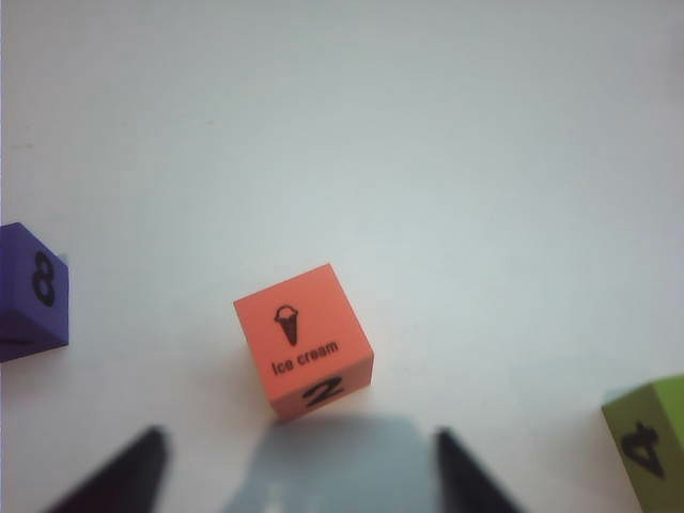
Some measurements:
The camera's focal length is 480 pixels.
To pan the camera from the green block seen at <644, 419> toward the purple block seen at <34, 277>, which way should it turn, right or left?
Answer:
left
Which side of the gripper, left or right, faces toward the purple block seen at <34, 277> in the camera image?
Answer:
left
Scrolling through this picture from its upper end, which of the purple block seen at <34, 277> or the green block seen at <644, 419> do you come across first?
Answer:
the purple block
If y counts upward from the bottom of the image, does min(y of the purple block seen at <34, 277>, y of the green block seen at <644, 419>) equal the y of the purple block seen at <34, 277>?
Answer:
no
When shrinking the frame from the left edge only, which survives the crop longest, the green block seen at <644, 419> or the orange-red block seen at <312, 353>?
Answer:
the green block
